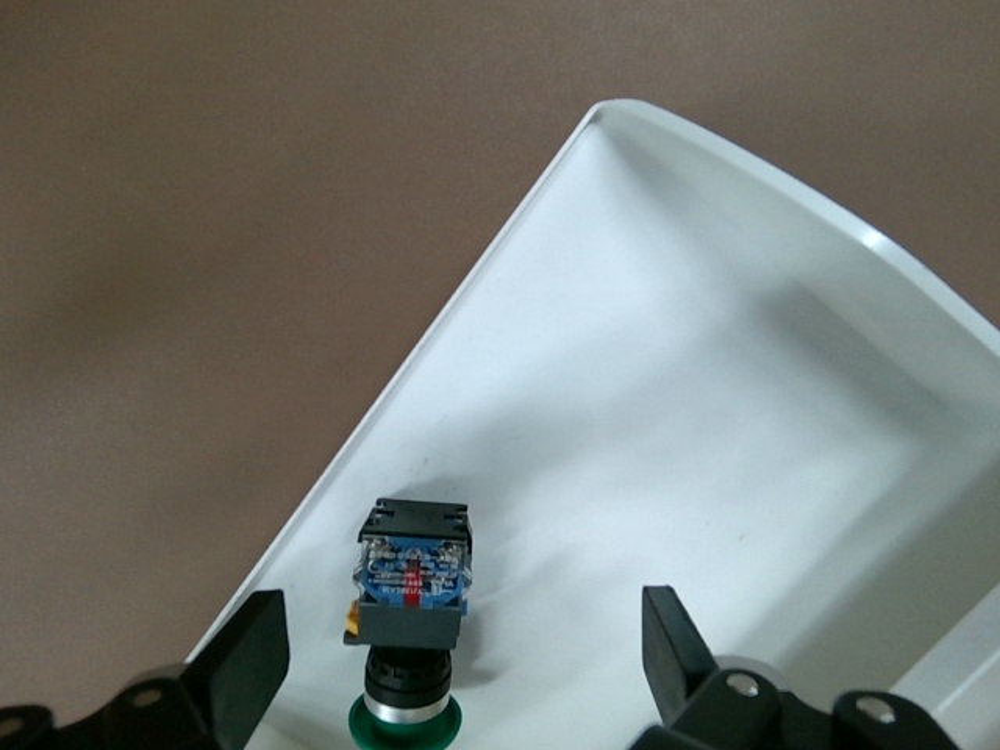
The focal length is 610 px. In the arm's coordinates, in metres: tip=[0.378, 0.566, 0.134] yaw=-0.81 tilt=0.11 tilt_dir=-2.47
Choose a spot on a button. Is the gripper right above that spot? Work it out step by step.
Button: at (410, 571)
Going straight down, the gripper lands at: (470, 535)
Error right in the image ≈ -0.019 m
Error up in the image ≈ -0.008 m
Image right, in the arm's axes = (cos(yaw), sin(yaw)) = (cos(-0.81), sin(-0.81)) = (0.689, -0.724)
Image up, in the arm's axes = (-sin(yaw), cos(yaw)) = (0.724, 0.689)
Move = error right · image right + error up · image up = -0.019 · (0.689, -0.724) + (-0.008) · (0.724, 0.689) = (-0.019, 0.008) m
Target = tip + move = (0.378, 0.566) + (-0.019, 0.008) = (0.359, 0.574) m
Distance to move = √((-0.019)² + 0.008²) = 0.021 m
Lined up (within 0.02 m)? 0.021 ≥ 0.02, so no
